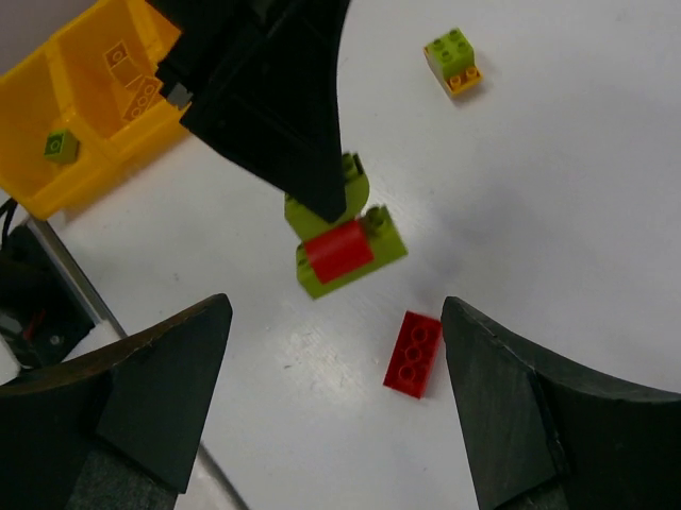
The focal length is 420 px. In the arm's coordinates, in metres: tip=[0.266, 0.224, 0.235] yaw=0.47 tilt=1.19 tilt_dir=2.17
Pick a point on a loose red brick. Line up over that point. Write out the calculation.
Loose red brick: at (413, 353)
Going straight down, the gripper lands at: (426, 347)
Offset right in the image ≈ -0.011 m
Offset up in the image ≈ -0.004 m
Image right, in the arm's axes = (cos(yaw), sin(yaw)) = (cos(0.47), sin(0.47)) = (0.892, 0.453)
Image up, in the arm's axes = (-sin(yaw), cos(yaw)) = (-0.453, 0.892)
Move = offset right × image right + offset up × image up = -0.011 × (0.892, 0.453) + (-0.004) × (-0.453, 0.892) = (-0.008, -0.009) m
New position = tip + move = (0.266, 0.224) + (-0.008, -0.009) = (0.258, 0.215) m
Length of the move = √((-0.008)² + (-0.009)²) = 0.012 m
Lined up before the move (within 0.02 m)? 0.012 < 0.02, so yes
